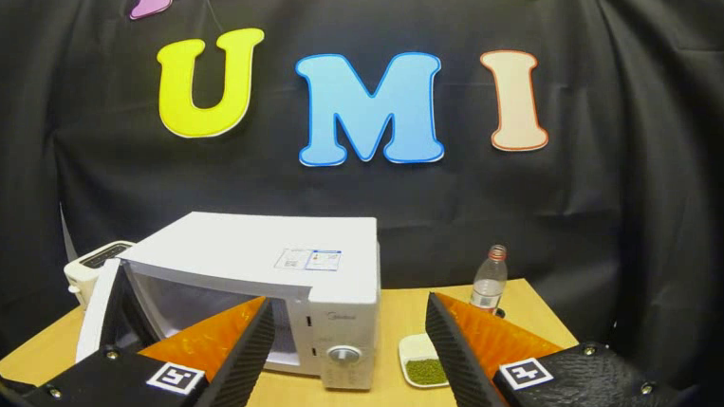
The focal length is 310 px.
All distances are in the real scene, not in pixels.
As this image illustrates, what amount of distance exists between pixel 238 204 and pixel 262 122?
240 mm

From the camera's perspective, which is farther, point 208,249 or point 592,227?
point 592,227

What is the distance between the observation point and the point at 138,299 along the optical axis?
397mm

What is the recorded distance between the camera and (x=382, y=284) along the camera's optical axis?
77.7 cm

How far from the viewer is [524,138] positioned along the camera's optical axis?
68.9 centimetres

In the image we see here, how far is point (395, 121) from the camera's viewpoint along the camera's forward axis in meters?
0.692

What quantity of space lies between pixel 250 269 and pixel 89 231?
689 mm

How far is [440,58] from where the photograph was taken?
651 mm

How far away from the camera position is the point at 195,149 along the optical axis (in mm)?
681

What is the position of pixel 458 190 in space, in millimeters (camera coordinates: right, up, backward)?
(239, 33, -726)

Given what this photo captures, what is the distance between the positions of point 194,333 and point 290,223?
47.3 centimetres

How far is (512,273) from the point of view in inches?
29.59

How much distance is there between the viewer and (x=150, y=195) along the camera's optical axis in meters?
0.701

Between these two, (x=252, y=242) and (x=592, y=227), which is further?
(x=592, y=227)

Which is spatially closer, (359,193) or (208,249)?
(208,249)

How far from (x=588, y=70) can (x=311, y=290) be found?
0.920m

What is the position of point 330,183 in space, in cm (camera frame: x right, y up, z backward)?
(-7.5, 5.3, -72.5)

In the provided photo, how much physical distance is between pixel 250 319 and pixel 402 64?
2.311 feet

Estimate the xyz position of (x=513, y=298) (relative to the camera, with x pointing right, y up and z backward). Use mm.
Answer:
(365, -267, -637)

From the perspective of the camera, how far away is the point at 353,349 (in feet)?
1.180

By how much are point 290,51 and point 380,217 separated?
0.513 m
